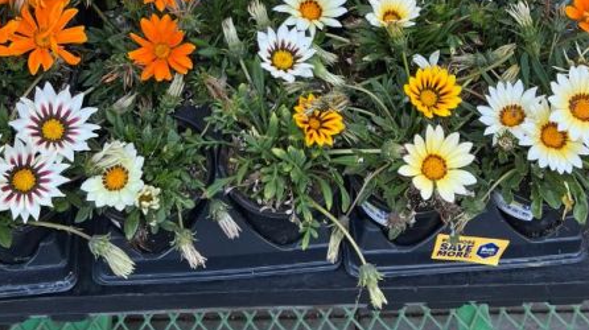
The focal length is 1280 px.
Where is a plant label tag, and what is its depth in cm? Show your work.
Position in the image: (469, 250)
Edges: (432, 248), (505, 250)
Size in the image = √((505 - 432)² + (250 - 248)²) = 73 px
Actual size ≈ 6.9 cm
Distance from the camera = focal length · actual size / size in the image = 1280 · 6.9 / 73 = 121.0 cm
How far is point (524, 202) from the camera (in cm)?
118.0
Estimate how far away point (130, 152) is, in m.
1.13
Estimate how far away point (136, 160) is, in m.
1.13
